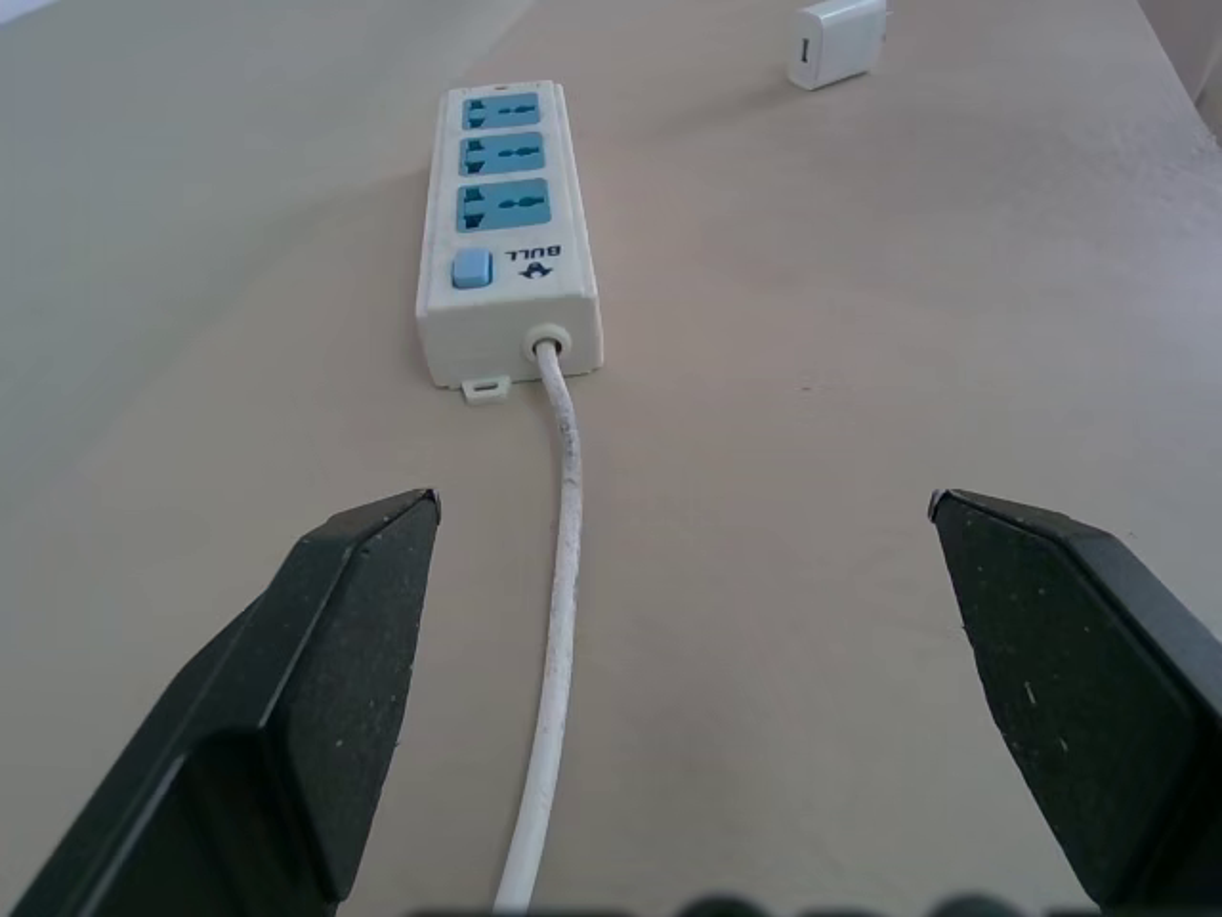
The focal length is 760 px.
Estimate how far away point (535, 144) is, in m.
0.279
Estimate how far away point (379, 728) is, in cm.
7.8
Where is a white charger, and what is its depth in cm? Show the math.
Pixel: (833, 33)
Edges: (789, 44), (881, 44)
Size in the image = 881 - 789 = 92 px
True size: about 4.8 cm
Depth = focal length * true size / size in the image = 760 * 4.8 / 92 = 39.7 cm
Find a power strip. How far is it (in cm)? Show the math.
Pixel: (506, 268)
Edges: (423, 252), (584, 230)
Size in the image = sqrt((584 - 423)^2 + (252 - 230)^2) = 162 px
True size: about 5.1 cm
Depth = focal length * true size / size in the image = 760 * 5.1 / 162 = 23.9 cm
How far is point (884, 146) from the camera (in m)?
0.340
